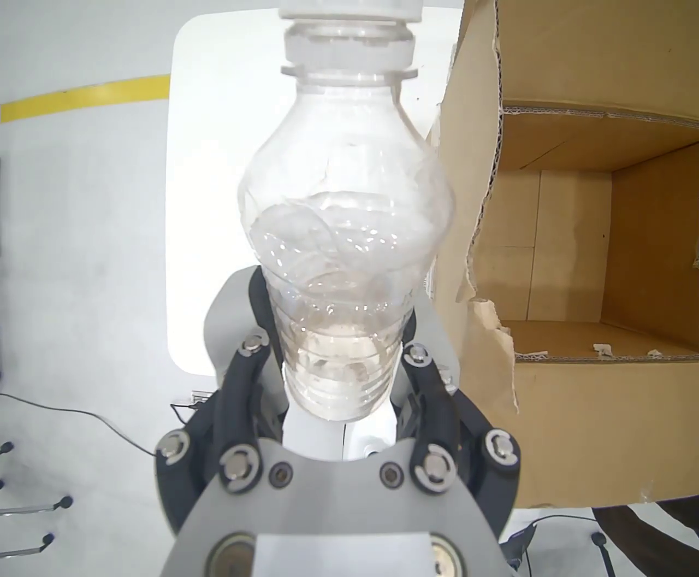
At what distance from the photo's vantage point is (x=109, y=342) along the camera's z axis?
3.726 feet

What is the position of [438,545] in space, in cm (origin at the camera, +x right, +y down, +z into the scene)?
(1.8, 4.8, 4.6)

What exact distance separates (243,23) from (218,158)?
0.214 meters

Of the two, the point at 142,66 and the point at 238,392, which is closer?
the point at 238,392

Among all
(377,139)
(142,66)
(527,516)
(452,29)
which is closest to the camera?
(377,139)

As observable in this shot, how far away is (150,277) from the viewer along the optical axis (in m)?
1.090

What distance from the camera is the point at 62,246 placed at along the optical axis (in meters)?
1.113

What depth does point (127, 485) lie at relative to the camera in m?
1.190

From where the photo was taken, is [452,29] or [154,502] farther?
[154,502]

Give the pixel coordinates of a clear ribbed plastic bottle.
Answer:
(344, 218)

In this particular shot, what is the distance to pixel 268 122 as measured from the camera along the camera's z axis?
0.389m

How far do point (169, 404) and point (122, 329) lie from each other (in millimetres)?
398

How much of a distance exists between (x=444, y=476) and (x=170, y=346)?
50.6 centimetres

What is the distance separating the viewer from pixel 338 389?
0.112 metres

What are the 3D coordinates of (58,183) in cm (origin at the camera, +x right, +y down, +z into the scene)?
(-128.7, -49.0, 108.2)

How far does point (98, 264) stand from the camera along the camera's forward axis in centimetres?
110.6

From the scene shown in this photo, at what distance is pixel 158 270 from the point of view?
1084 mm
